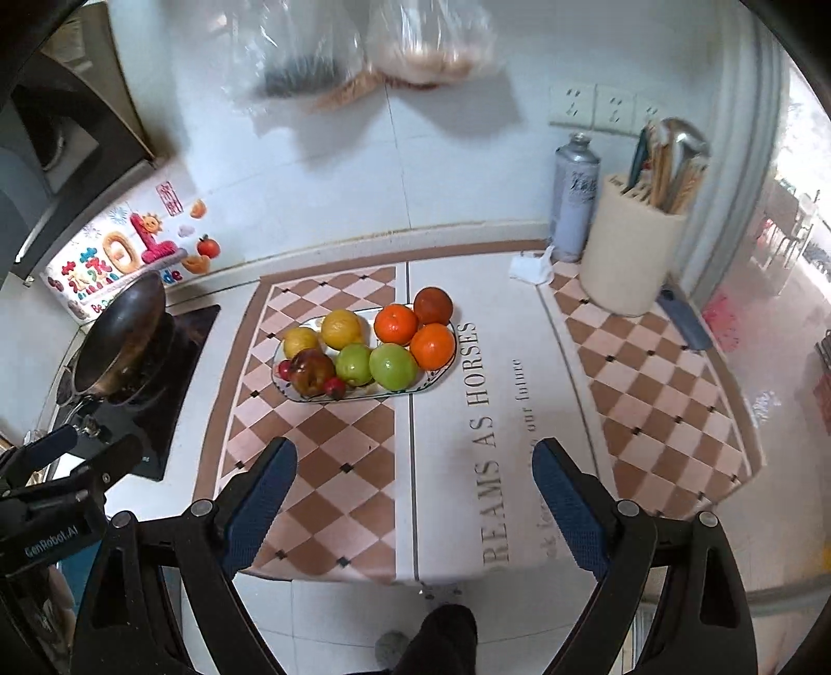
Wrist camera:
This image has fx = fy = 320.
- Of the two sideways gaps around the silver canister, is the gap to the left border the larger one?
= yes
- Shifting the brown-red fruit at (433,306) which way, left or right in the camera view, would widen the horizontal gap between it and the silver canister?
= left
- If this photo were turned upside down, which would then appear higher in it: the silver canister or the brown-red fruit at (433,306)?
= the brown-red fruit
- If this photo were printed on thin paper and viewed from the printed side, on which side would the cream utensil holder at (630,243) be: left or right?
= right
